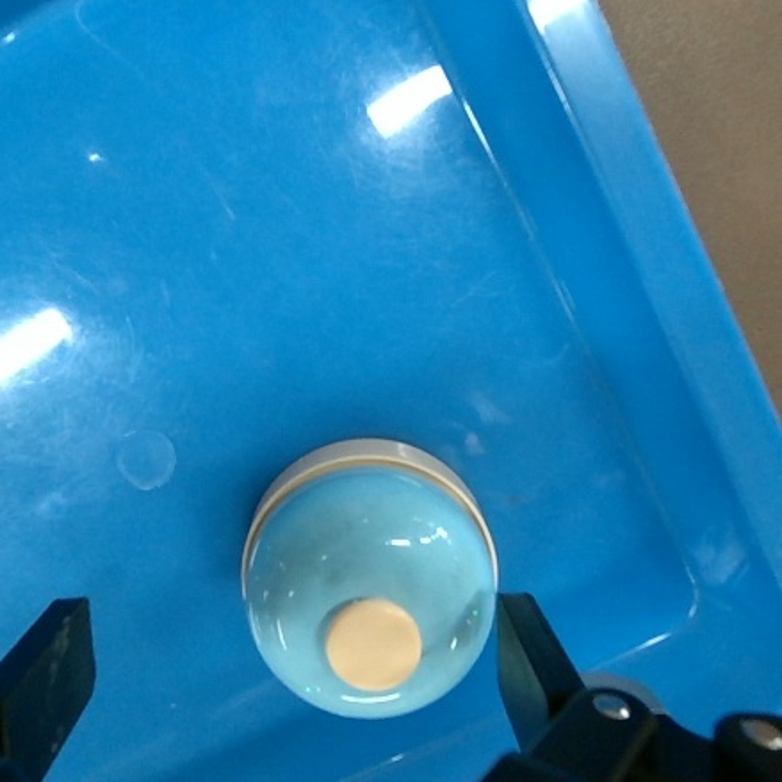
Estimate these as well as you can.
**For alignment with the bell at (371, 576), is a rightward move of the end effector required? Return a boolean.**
True

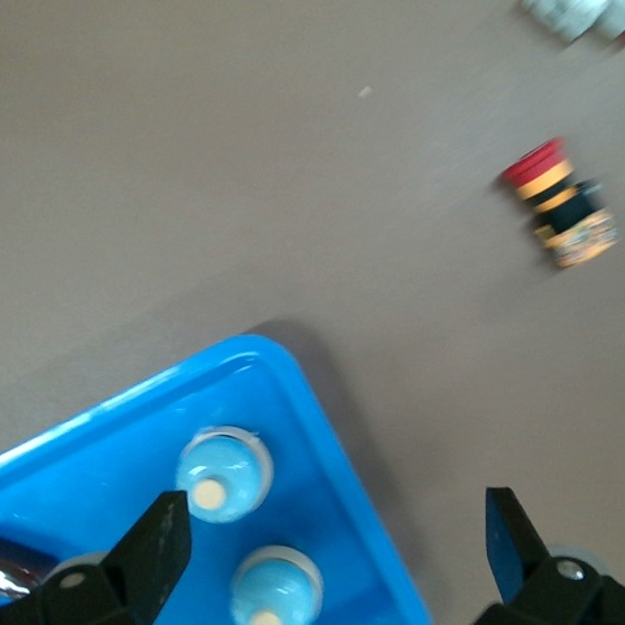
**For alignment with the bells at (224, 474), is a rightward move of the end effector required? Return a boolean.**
False

